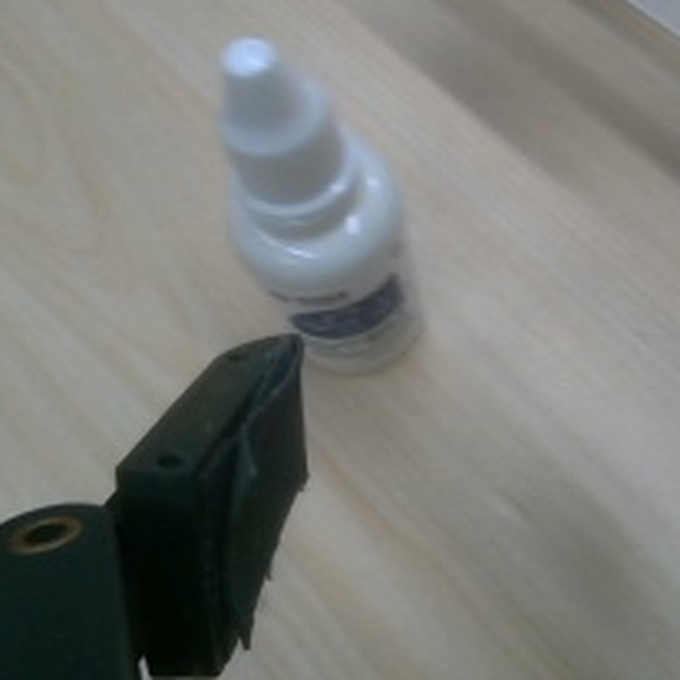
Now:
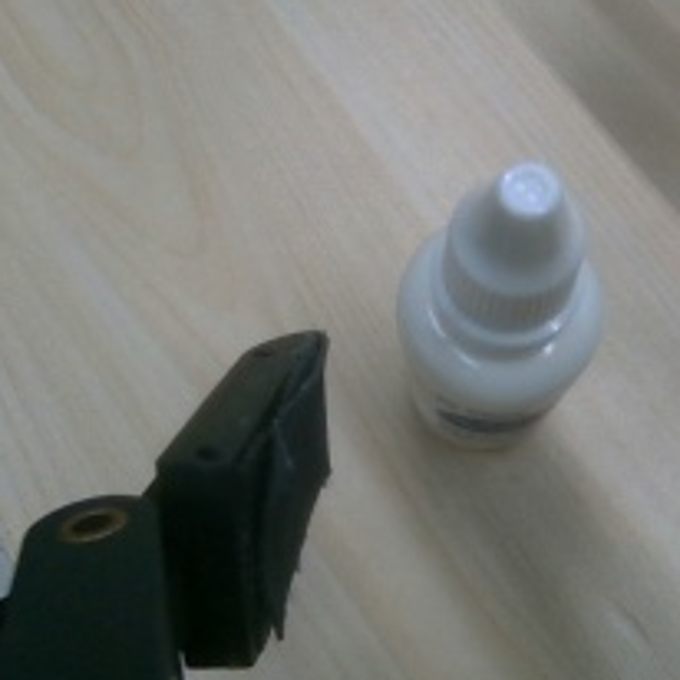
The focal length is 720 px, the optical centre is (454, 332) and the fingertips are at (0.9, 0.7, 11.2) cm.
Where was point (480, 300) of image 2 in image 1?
[261, 175]
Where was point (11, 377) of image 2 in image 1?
out of view
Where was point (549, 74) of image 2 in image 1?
[396, 57]
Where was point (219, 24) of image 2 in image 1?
[105, 62]
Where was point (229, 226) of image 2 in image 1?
[125, 223]
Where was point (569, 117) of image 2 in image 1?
[416, 88]
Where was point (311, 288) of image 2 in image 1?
[202, 264]
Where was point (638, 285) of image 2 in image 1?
[489, 214]
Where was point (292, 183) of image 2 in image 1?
[177, 179]
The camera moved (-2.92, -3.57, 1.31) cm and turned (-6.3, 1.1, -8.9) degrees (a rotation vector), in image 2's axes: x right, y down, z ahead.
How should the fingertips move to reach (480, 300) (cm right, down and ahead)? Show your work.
Same point in image 1: (261, 175)
Lens distortion: small
Without the rotation = (261, 175) rotated by (6.3, -1.1, 8.9) degrees = (273, 58)
Disparity in y = 58 - 300 = -242 px
Pixels from centre = 58 - 332 = -274 px
Depth = (focal length · move down - pixels from centre · move ahead) / disparity = (720 · (-3.57) - (-274) · 1.31) / (-242) = (-2570.4 - (-358.94)) / (-242) = -2211.46 / (-242) = 9.1 cm
Right of the camera = (x - centre x) · depth / focal length = (480 - 454) · 9.1 / 720 = 0.3 cm
Down from the camera = (y - centre y) · depth / focal length = (300 - 332) · 9.1 / 720 = -0.4 cm
From the fingertips = (right, down, depth) - fingertips = (0.3, -0.4, 9.1) - (0.9, 0.7, 11.2) = (-0.6, -1.1, -2.1) cm
If I closed now, would that point be between the fingertips? maybe
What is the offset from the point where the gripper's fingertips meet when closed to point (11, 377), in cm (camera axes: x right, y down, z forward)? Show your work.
Same point in image 1: out of view, so can't triangulate
Depth by eye ≈ 15.0 cm
Right of the camera = (x - centre x) · depth / focal length = (11 - 454) · 15.0 / 720 = -9.2 cm
Down from the camera = (y - centre y) · depth / focal length = (377 - 332) · 15.0 / 720 = 0.9 cm
From the fingertips = (right, down, depth) - fingertips = (-9.2, 0.9, 15.0) - (0.9, 0.7, 11.2) = (-10.1, 0.2, 3.8) cm
If I closed now, would that point be between the fingertips? no
